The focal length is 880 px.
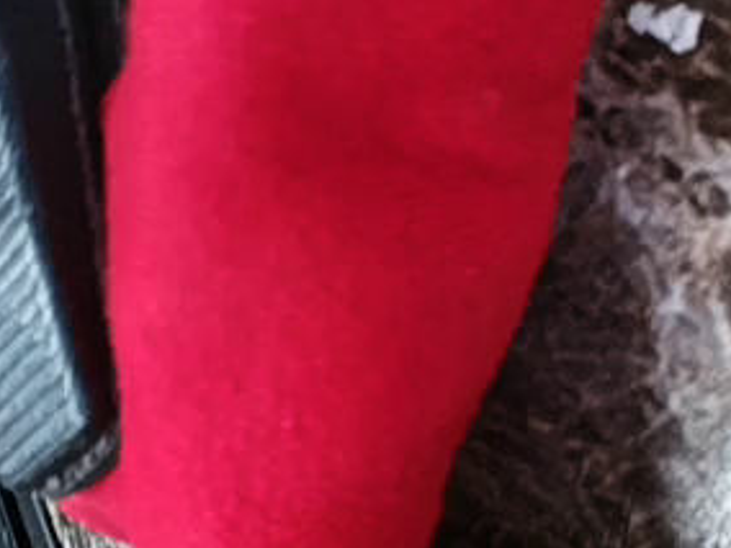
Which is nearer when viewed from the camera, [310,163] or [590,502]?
[310,163]

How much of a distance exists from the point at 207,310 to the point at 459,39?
26mm

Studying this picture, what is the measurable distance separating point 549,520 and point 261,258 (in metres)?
0.04

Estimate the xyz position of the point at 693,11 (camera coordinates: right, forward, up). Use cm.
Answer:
(3.1, 7.7, 2.4)

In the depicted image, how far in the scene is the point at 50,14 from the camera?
0.226 ft

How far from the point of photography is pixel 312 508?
64 millimetres

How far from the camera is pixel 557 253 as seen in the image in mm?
87

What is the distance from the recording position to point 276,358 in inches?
2.44

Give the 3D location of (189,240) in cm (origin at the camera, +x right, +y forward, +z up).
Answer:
(-1.2, 6.1, 0.2)

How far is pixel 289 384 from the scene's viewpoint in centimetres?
6.2

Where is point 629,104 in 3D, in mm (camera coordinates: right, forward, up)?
(26, 81, 16)

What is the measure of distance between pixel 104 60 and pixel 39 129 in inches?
0.45

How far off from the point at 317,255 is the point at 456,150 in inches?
0.49

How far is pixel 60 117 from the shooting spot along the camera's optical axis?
6.8cm

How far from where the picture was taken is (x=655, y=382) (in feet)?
0.26

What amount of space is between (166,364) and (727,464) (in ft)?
0.16

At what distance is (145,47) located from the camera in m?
0.06

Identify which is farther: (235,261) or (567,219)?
(567,219)

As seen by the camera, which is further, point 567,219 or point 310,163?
point 567,219

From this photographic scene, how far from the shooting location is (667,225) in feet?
0.26
